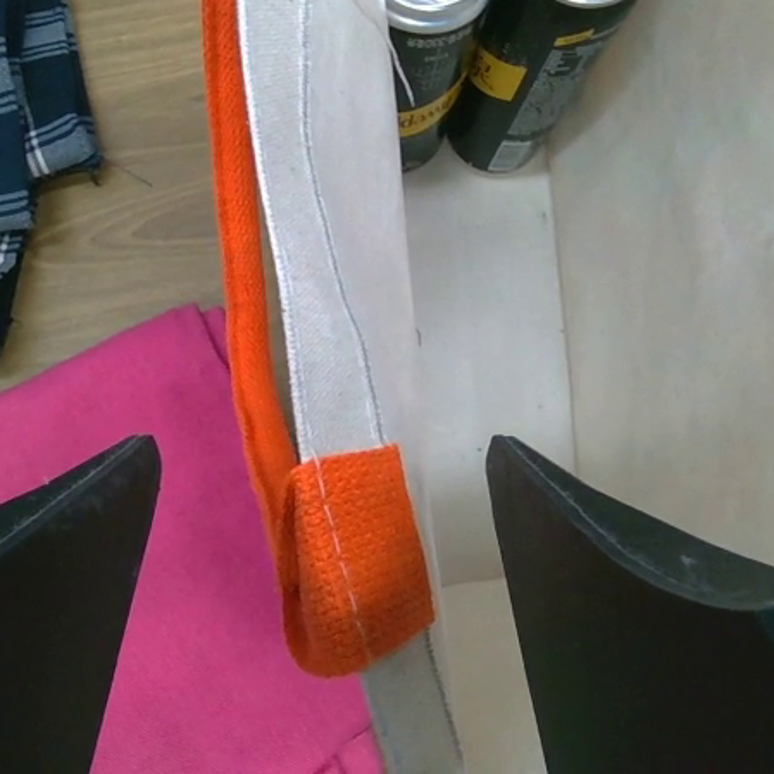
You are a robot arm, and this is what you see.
Input: How long is a straight line from the fingertips to the can @ (561, 2)?
Output: 20.5 cm.
Input: Is the magenta cloth @ (212, 697) leftward or rightward of the gripper?
Output: Left.
